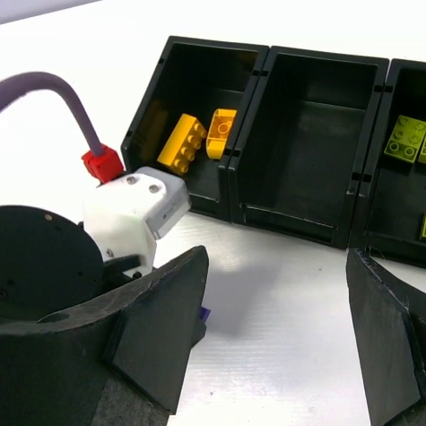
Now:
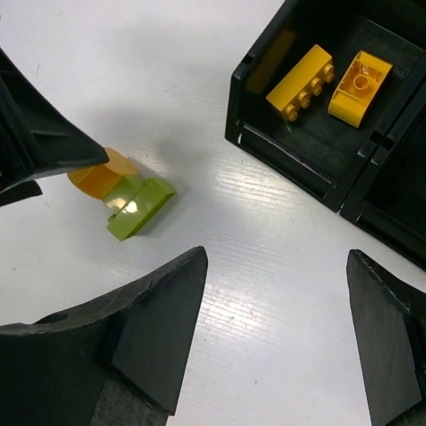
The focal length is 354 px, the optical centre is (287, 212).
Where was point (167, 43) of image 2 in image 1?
[80, 151]
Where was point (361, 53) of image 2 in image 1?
[218, 110]
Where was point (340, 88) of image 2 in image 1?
[210, 137]
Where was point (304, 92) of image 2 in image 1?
[184, 147]
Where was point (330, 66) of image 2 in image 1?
[198, 124]
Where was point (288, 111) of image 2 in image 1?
[176, 164]
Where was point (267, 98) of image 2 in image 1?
[158, 160]
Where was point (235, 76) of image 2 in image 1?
[123, 148]
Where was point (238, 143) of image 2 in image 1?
hidden
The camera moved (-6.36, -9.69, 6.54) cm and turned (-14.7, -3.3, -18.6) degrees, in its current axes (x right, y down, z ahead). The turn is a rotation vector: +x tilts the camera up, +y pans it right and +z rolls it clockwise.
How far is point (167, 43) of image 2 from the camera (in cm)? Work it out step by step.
Match in image 1: (80, 151)
Lens distortion: small
Without the rotation = (80, 151) rotated by (14.7, 3.3, 18.6) degrees = (133, -11)
Parallax in y = -11 - 43 = -54 px
Pixels from centre = -11 - 212 = -223 px
Depth = (focal length * move down - pixels from centre * move ahead) / parallax = (354 * (-9.69) - (-223) * 6.54) / (-54) = (-3430.26 - (-1458.42)) / (-54) = -1971.84 / (-54) = 36.5 cm
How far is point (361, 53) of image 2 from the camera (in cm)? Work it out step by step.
Match in image 1: (218, 110)
Lens distortion: small
Without the rotation = (218, 110) rotated by (14.7, 3.3, 18.6) degrees = (287, -12)
Parallax in x = 287 - 361 = -74 px
Pixels from centre = 287 - 287 = 0 px
Depth = (focal length * move right - pixels from centre * move ahead) / parallax = (354 * (-6.36) - 0 * 6.54) / (-74) = (-2251.44 - 0) / (-74) = -2251.44 / (-74) = 30.4 cm
